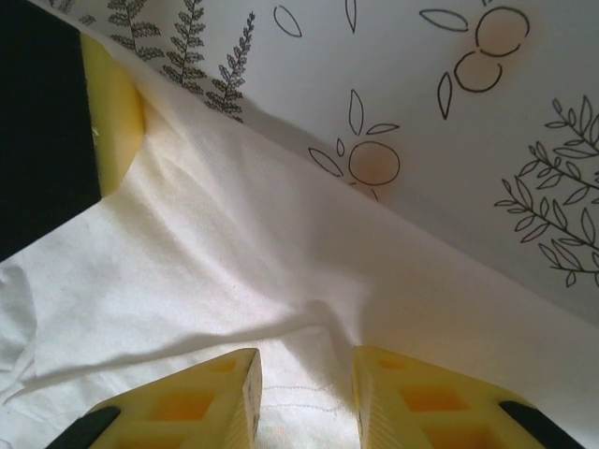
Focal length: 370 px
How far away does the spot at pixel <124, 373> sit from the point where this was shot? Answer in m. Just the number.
0.148

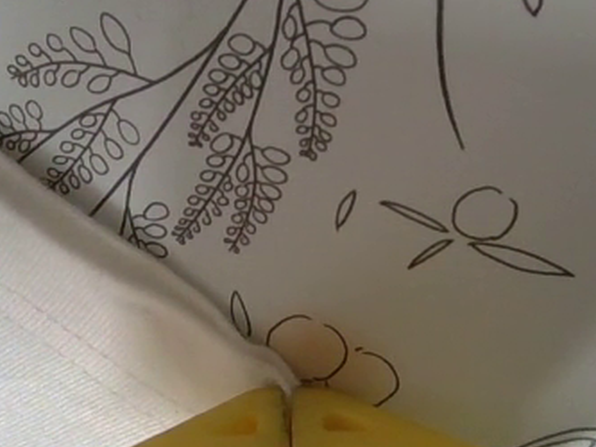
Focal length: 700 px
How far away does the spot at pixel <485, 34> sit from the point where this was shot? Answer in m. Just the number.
0.066

